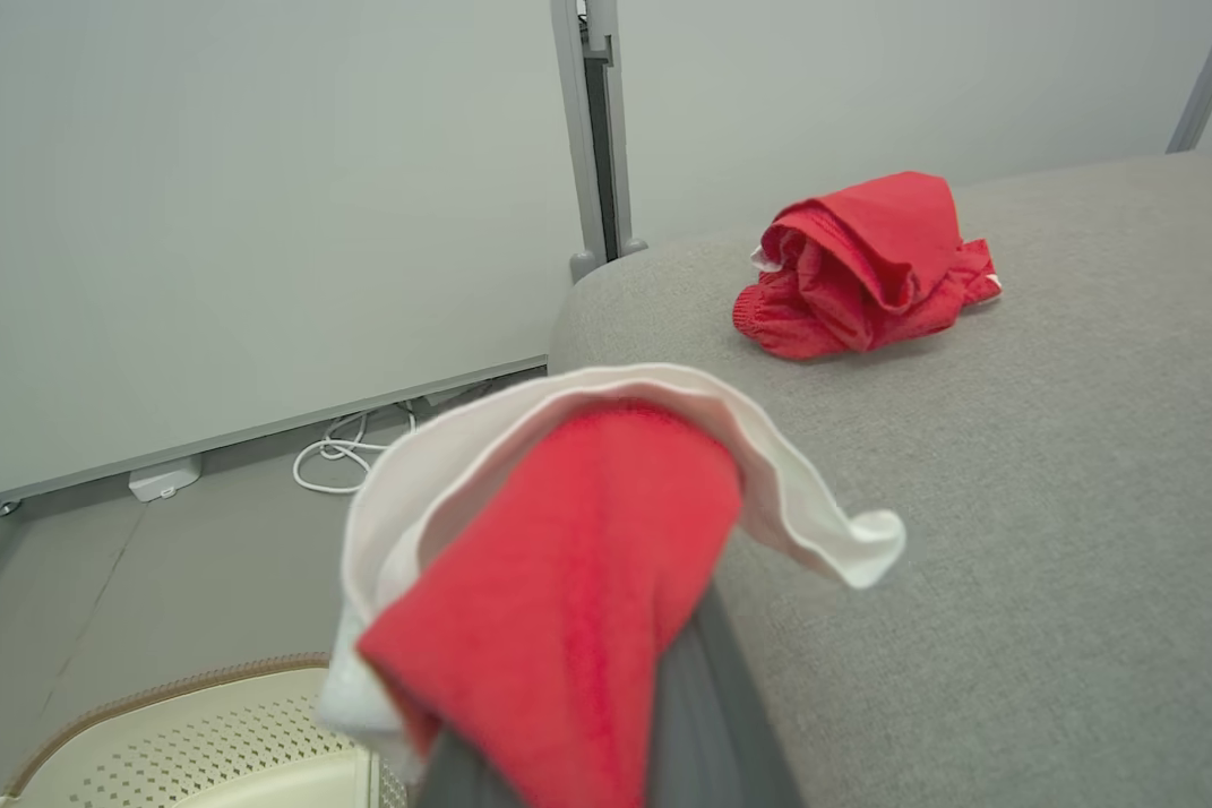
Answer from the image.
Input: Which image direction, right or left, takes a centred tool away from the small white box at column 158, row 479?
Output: right
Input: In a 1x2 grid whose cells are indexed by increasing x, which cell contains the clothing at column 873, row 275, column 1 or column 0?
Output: column 1
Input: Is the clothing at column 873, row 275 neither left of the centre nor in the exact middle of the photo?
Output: yes
